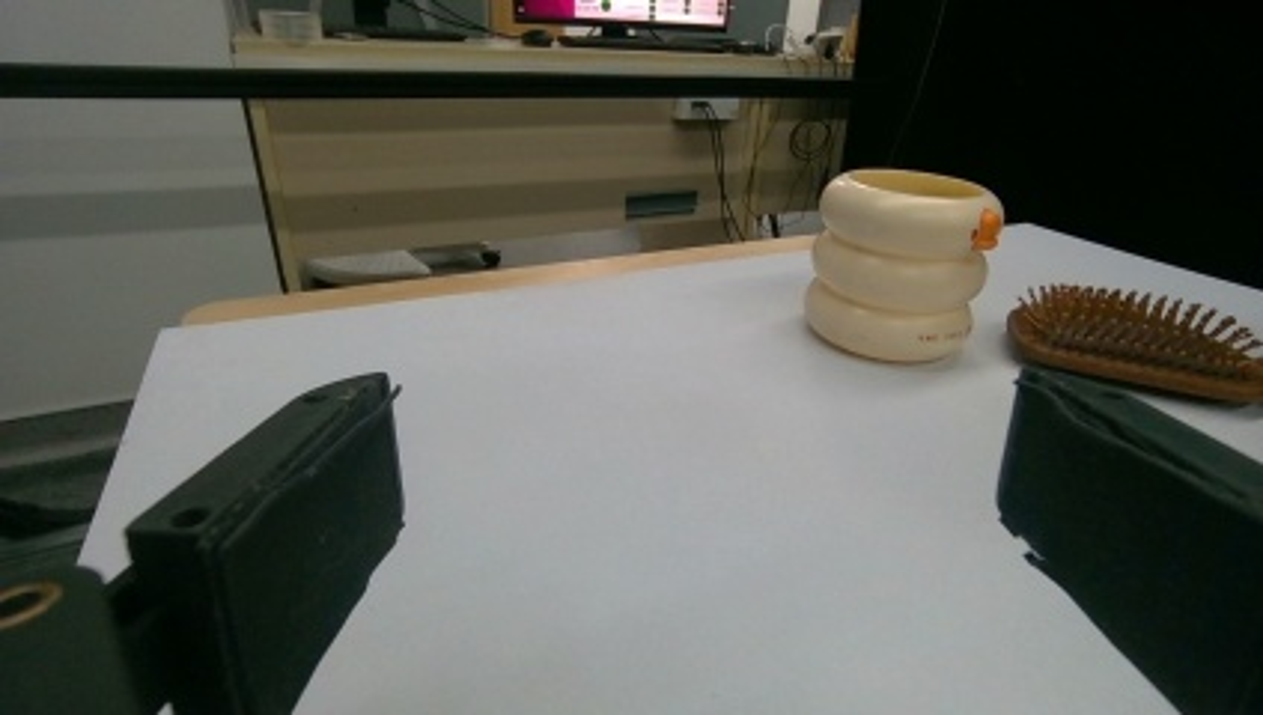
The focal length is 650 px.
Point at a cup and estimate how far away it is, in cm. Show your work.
Location: (901, 266)
Edge pixels: (815, 253), (983, 279)
Size in pixels = sqrt((983 - 815)^2 + (279 - 253)^2) = 170 px
Physical size: about 9.5 cm
Depth = focal length * physical size / size in pixels = 650 * 9.5 / 170 = 36.3 cm
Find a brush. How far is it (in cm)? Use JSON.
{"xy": [1142, 335], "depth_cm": 37.1}
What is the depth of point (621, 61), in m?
1.459
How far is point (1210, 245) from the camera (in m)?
1.185
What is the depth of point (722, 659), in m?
0.200
